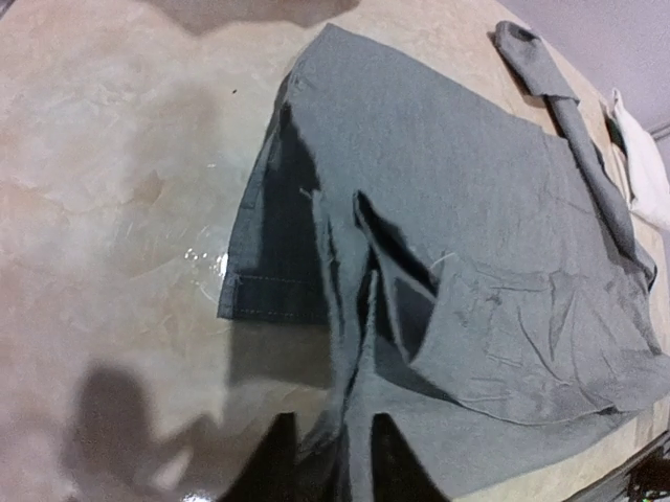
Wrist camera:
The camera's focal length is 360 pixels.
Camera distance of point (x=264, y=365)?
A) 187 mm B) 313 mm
A) 187 mm
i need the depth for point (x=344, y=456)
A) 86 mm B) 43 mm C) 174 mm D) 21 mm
C) 174 mm
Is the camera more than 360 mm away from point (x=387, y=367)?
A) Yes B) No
B) No
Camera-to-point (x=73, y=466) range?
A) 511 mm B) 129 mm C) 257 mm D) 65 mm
B) 129 mm
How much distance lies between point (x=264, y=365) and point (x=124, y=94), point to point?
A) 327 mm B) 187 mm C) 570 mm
B) 187 mm
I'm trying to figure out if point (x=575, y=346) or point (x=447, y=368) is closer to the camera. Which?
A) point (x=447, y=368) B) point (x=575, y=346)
A) point (x=447, y=368)
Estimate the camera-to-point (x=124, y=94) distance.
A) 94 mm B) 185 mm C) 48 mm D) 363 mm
B) 185 mm
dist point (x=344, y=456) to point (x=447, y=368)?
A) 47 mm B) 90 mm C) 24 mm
B) 90 mm
